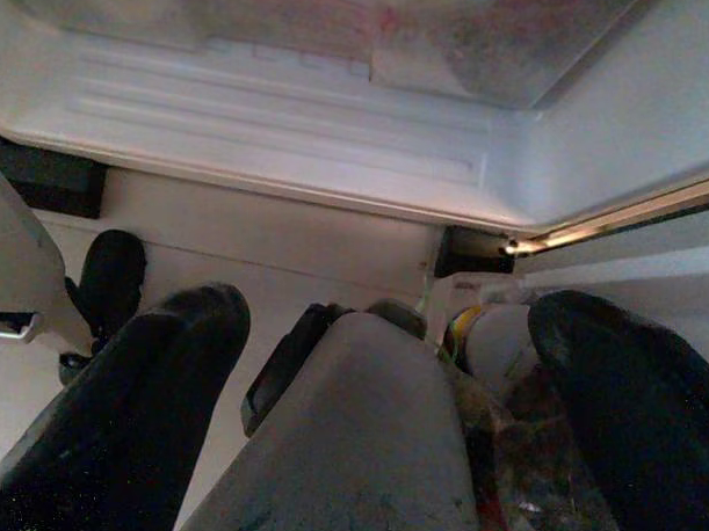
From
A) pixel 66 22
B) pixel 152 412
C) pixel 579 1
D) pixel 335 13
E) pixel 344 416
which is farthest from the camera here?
pixel 66 22

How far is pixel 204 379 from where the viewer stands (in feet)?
0.268

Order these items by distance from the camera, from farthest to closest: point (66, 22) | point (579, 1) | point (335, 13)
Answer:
point (66, 22) > point (335, 13) > point (579, 1)

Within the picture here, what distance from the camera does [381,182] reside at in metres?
0.509

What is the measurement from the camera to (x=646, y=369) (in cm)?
7.1

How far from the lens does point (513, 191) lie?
1.633ft

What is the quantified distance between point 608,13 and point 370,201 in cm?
26.9

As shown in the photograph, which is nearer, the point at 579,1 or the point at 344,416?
the point at 344,416

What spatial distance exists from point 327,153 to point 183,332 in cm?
45.4

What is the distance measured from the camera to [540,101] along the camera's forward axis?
0.470 m

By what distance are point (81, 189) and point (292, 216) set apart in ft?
0.811

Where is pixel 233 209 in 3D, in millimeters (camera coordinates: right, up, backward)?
(-152, 71, -593)

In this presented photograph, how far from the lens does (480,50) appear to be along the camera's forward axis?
0.395 m

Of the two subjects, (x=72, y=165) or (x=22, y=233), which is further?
(x=72, y=165)

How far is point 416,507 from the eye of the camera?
0.324 ft

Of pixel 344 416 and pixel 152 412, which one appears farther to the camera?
pixel 344 416

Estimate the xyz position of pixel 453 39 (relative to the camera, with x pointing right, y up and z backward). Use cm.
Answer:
(8.2, 18.8, -38.8)

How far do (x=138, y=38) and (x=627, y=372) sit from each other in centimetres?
55.4

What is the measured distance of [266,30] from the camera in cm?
44.6

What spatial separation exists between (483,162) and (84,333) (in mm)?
476

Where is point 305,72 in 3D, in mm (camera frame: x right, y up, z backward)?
(-52, 205, -496)

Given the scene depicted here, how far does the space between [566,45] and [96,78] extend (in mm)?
459

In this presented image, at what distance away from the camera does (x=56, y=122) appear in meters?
0.495
